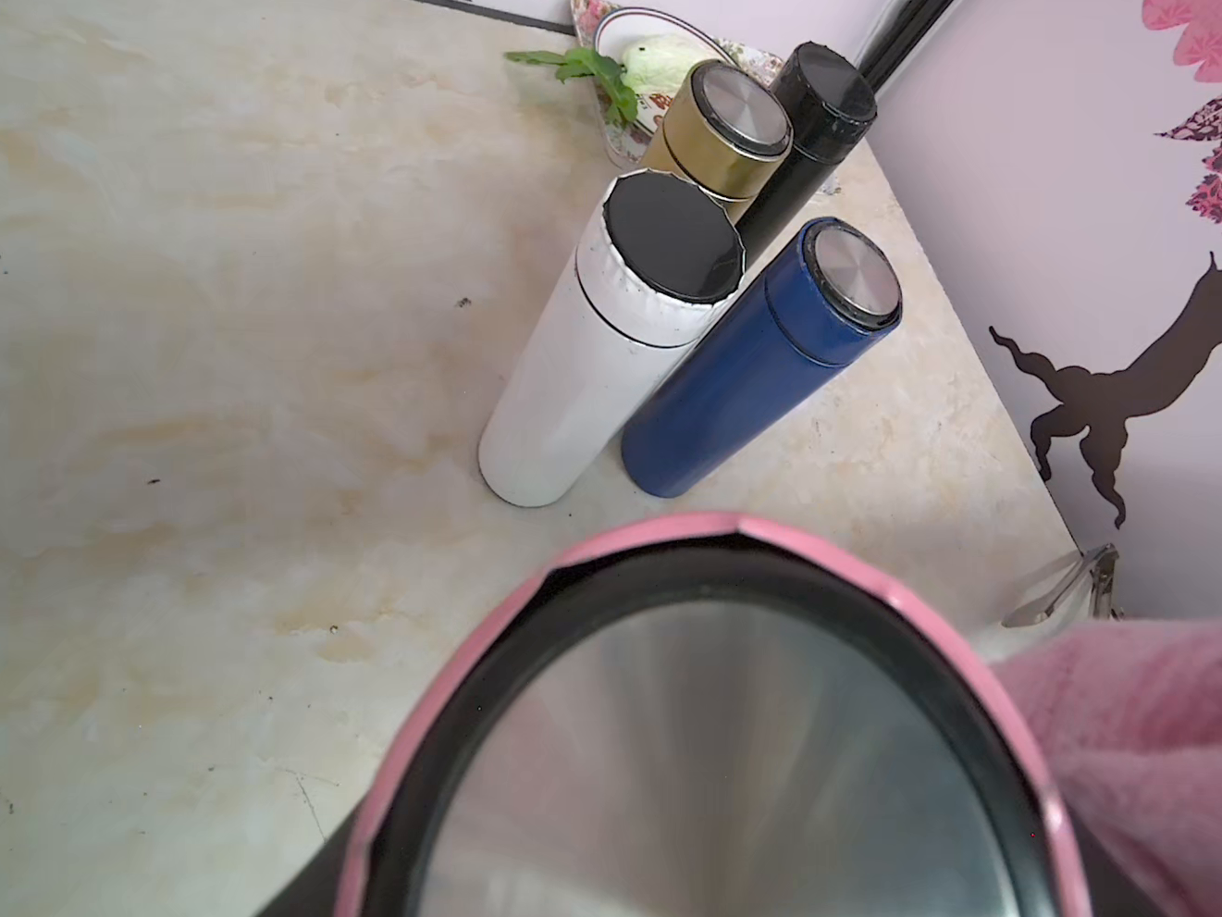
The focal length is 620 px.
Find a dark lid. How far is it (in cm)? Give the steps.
Position in the image: (673, 236)
Opposite edges: (614, 183), (733, 289)
Size in pixels = sqrt((733 - 614)^2 + (289 - 183)^2) = 159 px
Actual size: about 6.0 cm
Distance = focal length * actual size / size in pixels = 620 * 6.0 / 159 = 23.4 cm
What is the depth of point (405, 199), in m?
0.45
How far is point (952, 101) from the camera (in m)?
0.82
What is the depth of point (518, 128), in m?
0.54
